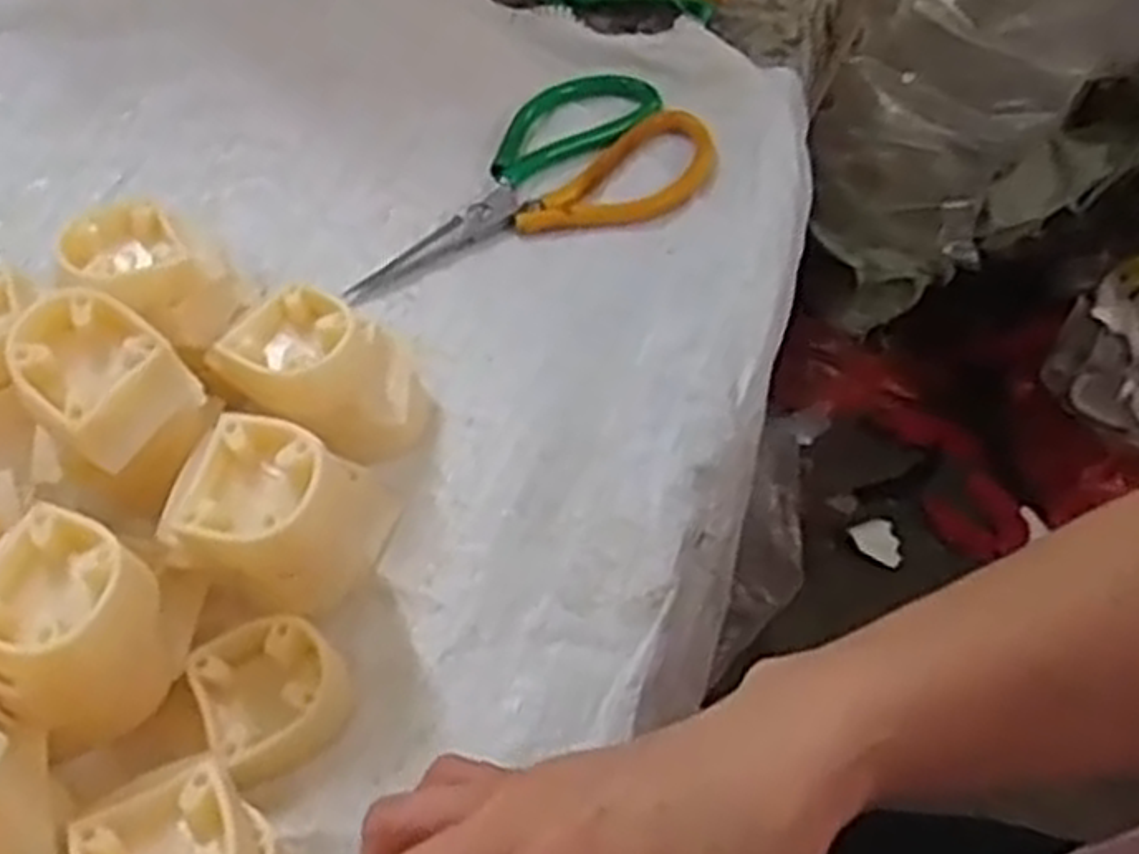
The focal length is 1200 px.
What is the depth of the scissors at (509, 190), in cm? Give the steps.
Edges: (348, 285), (711, 180)
Real size parallel to the image plane ≈ 18.3 cm
Apparent size = √((711 − 348)² + (285 − 180)²) = 378 px
Depth = focal length × real size / apparent size = 1200 × 18.3 / 378 = 58.1 cm
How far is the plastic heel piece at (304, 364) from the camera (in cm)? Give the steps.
Edges: (232, 324), (427, 429)
Real size parallel to the image plane ≈ 8.8 cm
Apparent size = √((427 − 232)² + (429 − 324)²) = 221 px
Depth = focal length × real size / apparent size = 1200 × 8.8 / 221 = 47.8 cm
